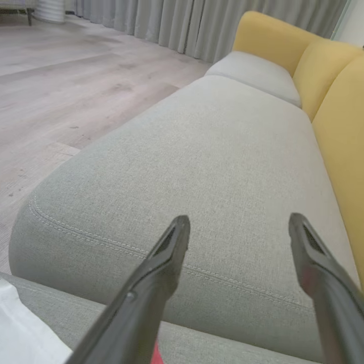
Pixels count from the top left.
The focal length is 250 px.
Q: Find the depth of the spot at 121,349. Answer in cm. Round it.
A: about 6 cm
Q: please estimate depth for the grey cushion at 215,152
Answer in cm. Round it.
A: about 54 cm
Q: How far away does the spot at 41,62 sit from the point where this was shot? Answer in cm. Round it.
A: about 179 cm
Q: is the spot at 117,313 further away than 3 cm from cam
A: yes
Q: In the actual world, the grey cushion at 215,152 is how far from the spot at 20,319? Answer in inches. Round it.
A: about 16 in
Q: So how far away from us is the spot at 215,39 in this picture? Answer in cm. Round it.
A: about 299 cm
